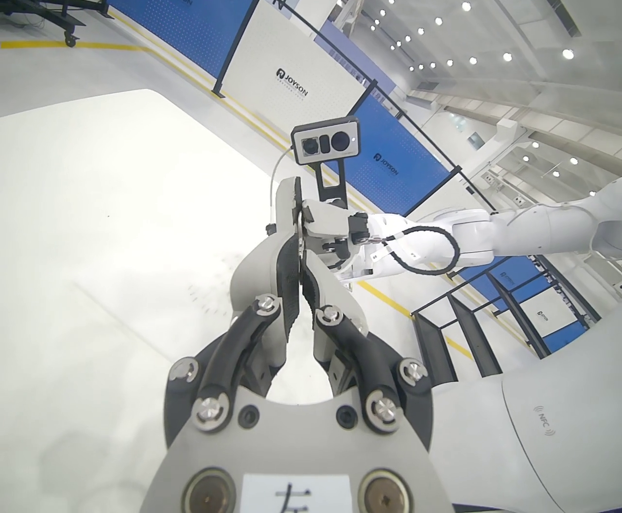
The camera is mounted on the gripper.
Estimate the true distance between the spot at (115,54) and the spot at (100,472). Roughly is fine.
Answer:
The distance is about 2.92 m.
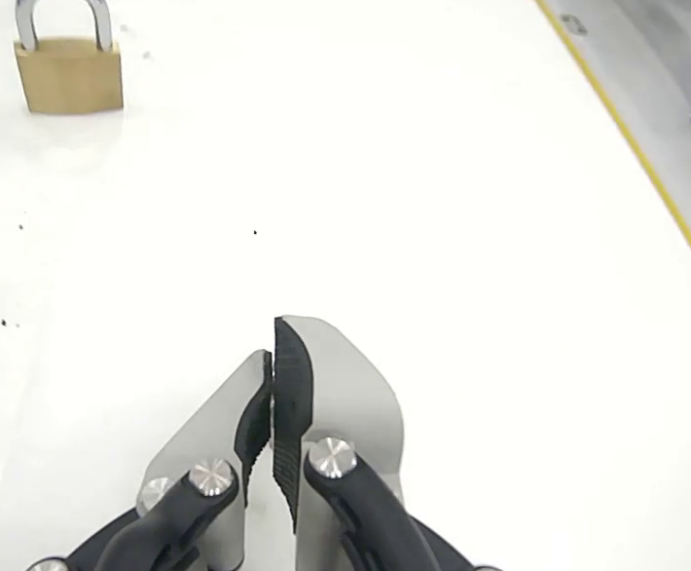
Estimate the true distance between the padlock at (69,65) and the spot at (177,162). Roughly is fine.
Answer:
The distance is about 0.06 m.
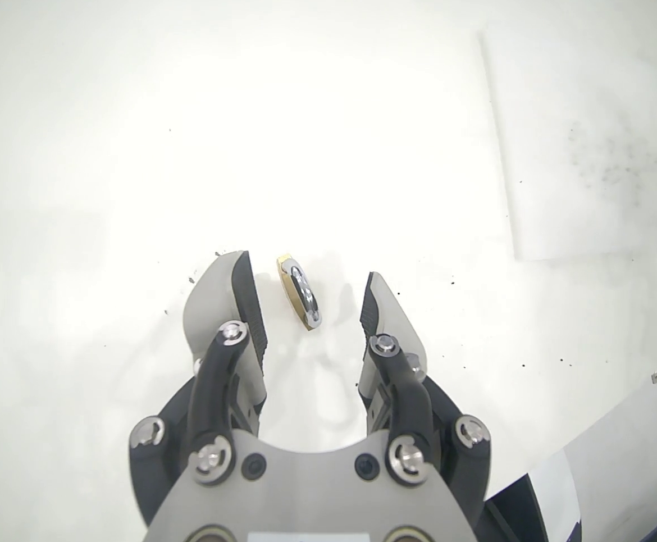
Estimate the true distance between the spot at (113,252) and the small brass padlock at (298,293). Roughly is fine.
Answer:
The distance is about 0.12 m.
